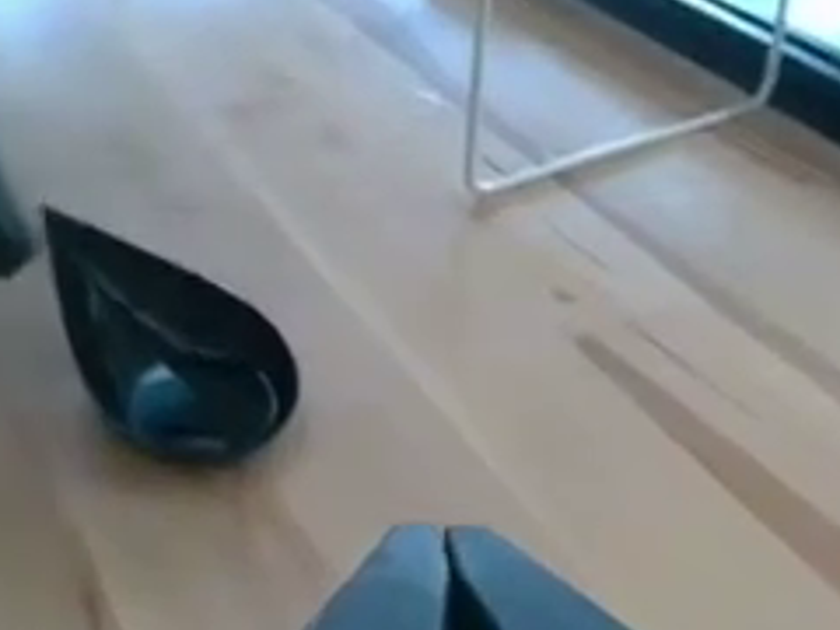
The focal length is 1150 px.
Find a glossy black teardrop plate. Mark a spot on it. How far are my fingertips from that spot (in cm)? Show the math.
Where the fingertips would meet: pixel (460, 568), depth: about 10.9 cm
Glossy black teardrop plate: pixel (190, 372), depth: about 27.8 cm
Forward = object depth - fingertip depth = 27.8 - 10.9 = 16.9 cm
Right of the fingertips: about -4.9 cm
Down from the fingertips: about -1.9 cm
Distance = sqrt(forward^2 + right^2 + down^2) = sqrt(16.9^2 + (-4.9)^2 + (-1.9)^2) = 17.7 cm
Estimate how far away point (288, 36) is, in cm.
45.4
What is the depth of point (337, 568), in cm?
24.4
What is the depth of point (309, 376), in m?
0.293
